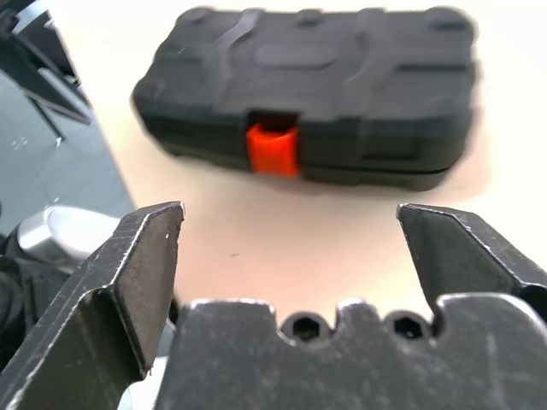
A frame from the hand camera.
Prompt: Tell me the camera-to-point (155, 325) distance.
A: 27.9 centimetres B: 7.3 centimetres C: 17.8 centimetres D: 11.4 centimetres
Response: B

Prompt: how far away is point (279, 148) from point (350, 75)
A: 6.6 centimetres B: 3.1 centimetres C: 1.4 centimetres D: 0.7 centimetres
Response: A

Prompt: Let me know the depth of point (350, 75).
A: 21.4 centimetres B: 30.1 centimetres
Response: A

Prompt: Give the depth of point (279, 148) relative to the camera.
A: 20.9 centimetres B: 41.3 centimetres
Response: A

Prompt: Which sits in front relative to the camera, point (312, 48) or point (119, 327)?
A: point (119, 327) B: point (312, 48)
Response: A

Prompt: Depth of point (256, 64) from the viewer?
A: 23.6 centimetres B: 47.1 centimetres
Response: A

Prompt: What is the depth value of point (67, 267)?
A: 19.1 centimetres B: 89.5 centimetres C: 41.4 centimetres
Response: C

